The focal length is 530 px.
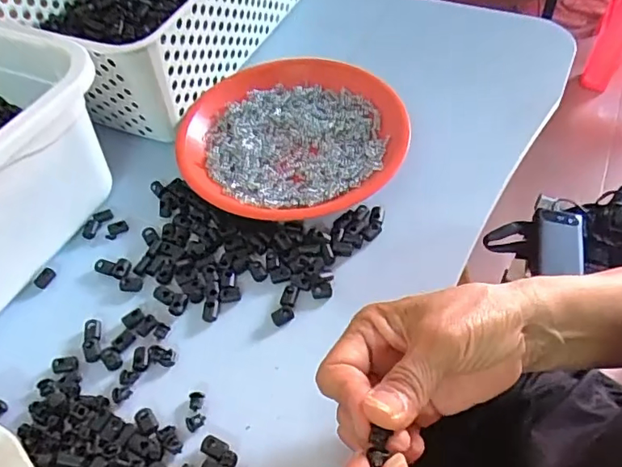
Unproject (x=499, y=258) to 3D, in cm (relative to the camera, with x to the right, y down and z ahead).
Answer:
(29.7, 4.0, 83.3)

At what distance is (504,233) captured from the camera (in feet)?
2.787

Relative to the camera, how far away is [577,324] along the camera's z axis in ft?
0.972

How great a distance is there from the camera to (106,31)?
48.1 cm

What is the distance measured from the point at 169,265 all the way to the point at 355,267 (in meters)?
0.140

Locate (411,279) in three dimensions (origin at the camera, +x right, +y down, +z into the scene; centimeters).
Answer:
(7.4, 3.4, 38.9)

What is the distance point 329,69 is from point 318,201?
15.3 centimetres

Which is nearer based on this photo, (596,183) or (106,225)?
(106,225)

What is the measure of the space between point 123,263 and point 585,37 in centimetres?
171.5

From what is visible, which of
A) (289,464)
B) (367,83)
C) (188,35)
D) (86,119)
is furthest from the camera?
(367,83)

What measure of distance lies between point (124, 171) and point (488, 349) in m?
0.346

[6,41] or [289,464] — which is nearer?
[289,464]

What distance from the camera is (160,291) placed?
0.387 metres

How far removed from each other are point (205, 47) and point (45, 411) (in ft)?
1.051

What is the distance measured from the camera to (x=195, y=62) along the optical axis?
18.31 inches

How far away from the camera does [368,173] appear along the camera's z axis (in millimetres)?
432

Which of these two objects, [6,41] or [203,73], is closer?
[6,41]

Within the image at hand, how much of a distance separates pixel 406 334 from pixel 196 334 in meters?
0.158

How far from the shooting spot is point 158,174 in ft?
1.512

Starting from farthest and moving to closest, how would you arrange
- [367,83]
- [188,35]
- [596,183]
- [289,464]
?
[596,183] > [367,83] > [188,35] > [289,464]

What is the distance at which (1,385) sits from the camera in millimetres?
347

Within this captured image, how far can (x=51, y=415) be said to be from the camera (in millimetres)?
326

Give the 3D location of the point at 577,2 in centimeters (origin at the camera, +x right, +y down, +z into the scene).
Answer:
(82.7, -71.5, 163.8)
